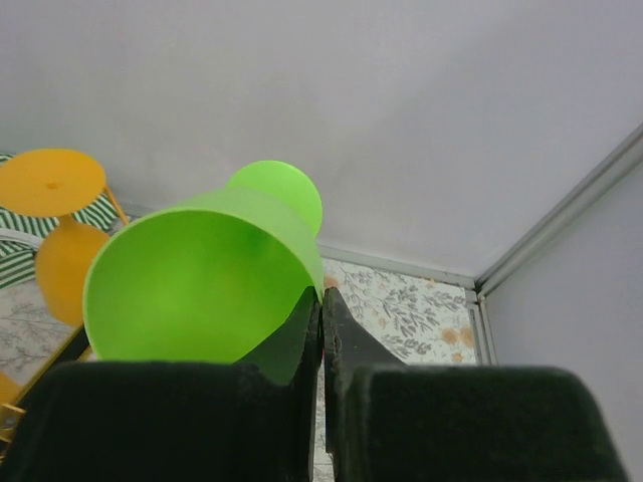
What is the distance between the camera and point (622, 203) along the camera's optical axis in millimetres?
513

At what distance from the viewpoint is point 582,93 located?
46.0cm

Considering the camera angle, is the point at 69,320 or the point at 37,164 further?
the point at 69,320

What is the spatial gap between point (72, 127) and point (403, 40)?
0.46 m

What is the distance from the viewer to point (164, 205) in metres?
0.67

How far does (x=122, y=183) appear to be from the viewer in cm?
63.0

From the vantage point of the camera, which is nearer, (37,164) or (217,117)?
(37,164)

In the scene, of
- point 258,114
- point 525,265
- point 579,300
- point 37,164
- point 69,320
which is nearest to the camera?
point 37,164

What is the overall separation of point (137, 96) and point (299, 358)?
529 mm

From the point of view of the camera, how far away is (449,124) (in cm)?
50.3

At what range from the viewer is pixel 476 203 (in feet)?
2.00

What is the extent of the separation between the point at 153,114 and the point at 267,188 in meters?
0.34

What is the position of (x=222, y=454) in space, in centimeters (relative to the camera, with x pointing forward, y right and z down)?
(3.0, -0.8, 1.6)

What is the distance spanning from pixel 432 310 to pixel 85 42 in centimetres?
62.2

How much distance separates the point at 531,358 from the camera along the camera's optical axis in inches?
24.38

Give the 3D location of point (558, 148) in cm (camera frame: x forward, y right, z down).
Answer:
(52.1, 31.2, -13.1)

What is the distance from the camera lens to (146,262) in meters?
0.15
